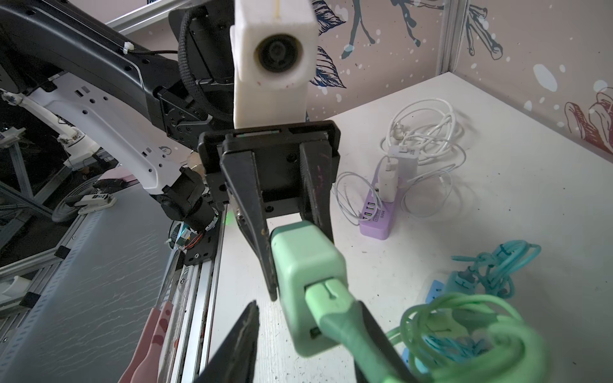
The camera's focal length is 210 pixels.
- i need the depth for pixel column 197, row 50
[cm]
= 17.5
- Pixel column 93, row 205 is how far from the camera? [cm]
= 71.8
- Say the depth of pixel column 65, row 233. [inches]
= 27.1
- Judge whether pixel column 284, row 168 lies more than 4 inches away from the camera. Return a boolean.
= true
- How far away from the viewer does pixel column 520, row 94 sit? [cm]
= 49.7
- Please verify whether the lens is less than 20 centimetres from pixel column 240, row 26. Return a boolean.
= true
